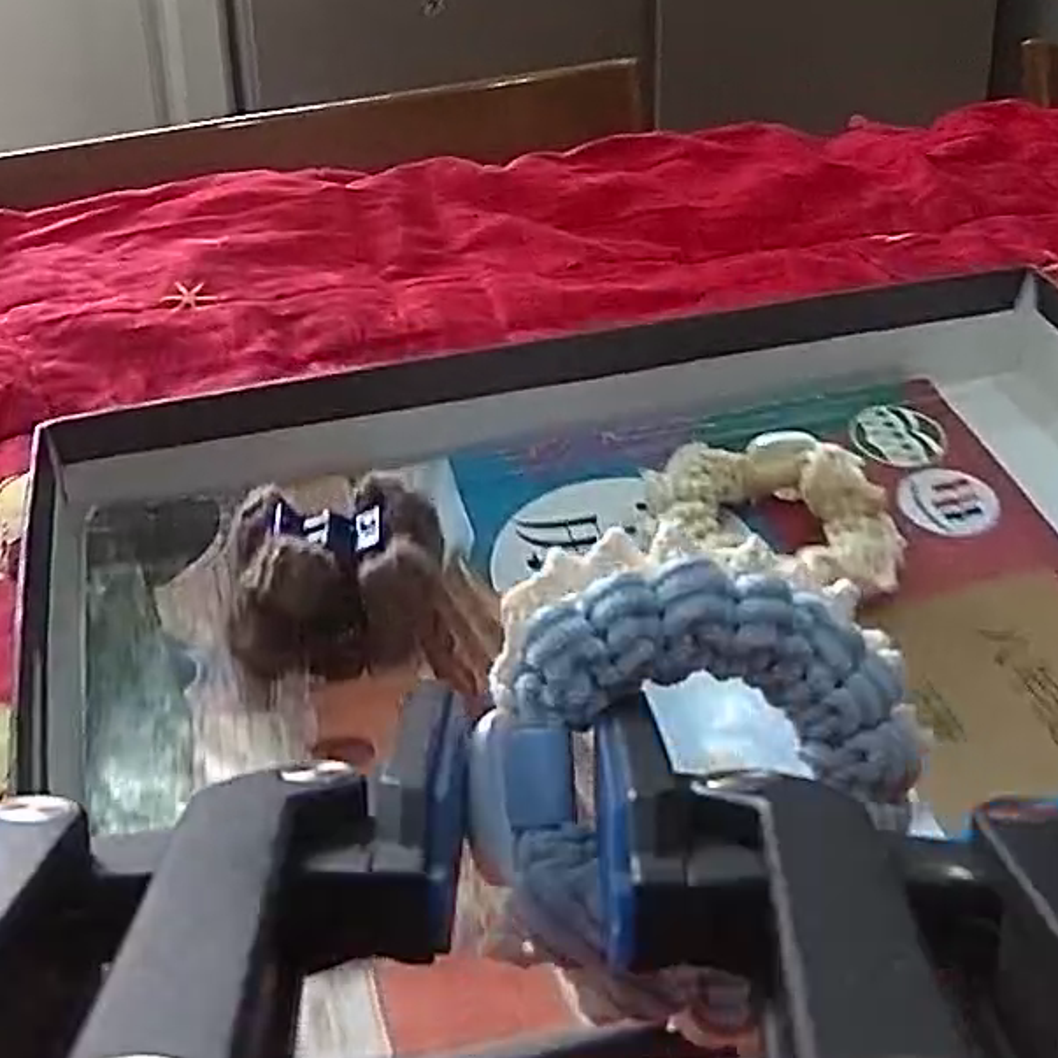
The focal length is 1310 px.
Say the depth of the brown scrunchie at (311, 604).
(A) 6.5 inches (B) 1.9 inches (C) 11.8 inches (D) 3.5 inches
C
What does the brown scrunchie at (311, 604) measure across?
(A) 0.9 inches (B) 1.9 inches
B
